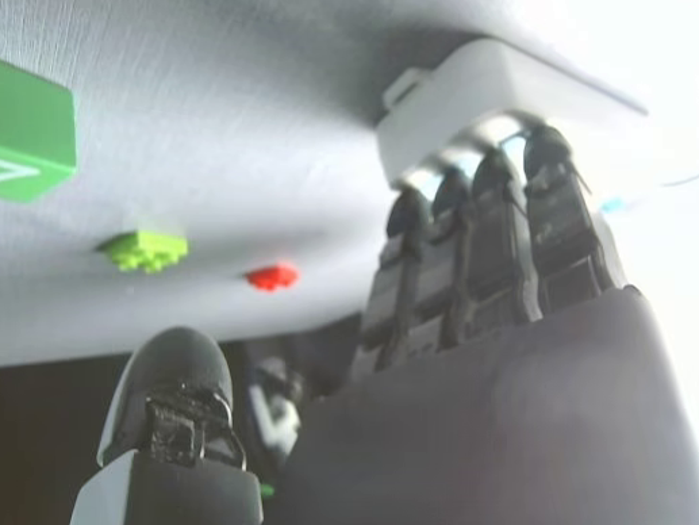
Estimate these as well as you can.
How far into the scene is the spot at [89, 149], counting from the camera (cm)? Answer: 17.3 cm or so.
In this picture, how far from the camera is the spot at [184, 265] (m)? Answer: The spot at [184, 265] sits about 0.320 m away.
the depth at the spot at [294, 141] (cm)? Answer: Close to 19.2 cm.
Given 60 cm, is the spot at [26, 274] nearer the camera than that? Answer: Yep
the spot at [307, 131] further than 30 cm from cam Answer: Nope
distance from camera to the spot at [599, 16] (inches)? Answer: It's roughly 5.9 in from the lens.
